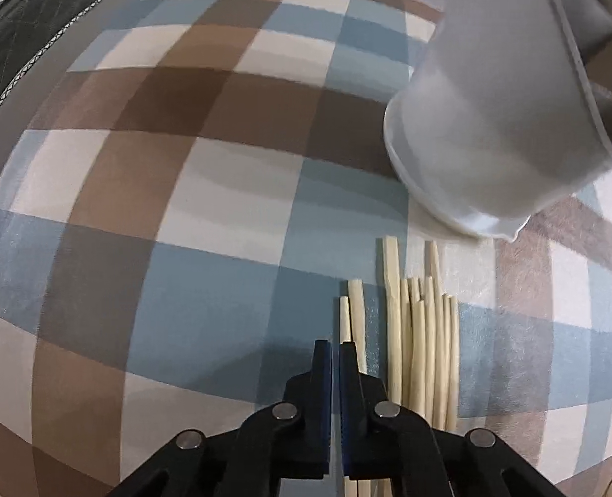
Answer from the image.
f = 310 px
(1) The holder @ x=506, y=112 is how far from the camera? A rough figure will do. Write "can't see it" for anything that's not in the picture.
Solution: It's 4 in away.
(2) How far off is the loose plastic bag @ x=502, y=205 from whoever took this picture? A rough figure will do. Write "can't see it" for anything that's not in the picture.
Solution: can't see it
